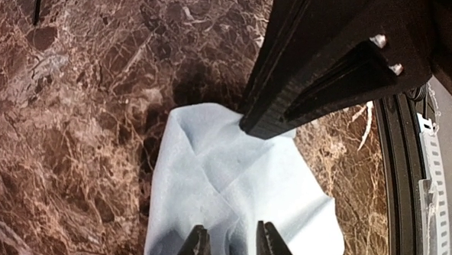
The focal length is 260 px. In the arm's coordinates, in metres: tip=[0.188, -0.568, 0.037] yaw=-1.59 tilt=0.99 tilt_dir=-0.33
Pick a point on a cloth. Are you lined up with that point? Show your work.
Cloth: at (223, 179)
Going straight down, the gripper lands at: (215, 232)
Gap right in the picture ≈ 0.002 m
Gap up in the picture ≈ 0.024 m
Picture right, in the arm's axes = (cos(yaw), sin(yaw)) = (cos(-1.59), sin(-1.59)) = (-0.019, -1.000)
Picture up, in the arm's axes = (-sin(yaw), cos(yaw)) = (1.000, -0.019)
Move = gap right * picture right + gap up * picture up = 0.002 * (-0.019, -1.000) + 0.024 * (1.000, -0.019) = (0.024, -0.002) m
New position = tip + move = (0.188, -0.568) + (0.024, -0.002) = (0.212, -0.570) m
Distance to move = sqrt(0.024^2 + (-0.002)^2) = 0.024 m
Lined up (within 0.02 m)? 0.024 >= 0.02, so no
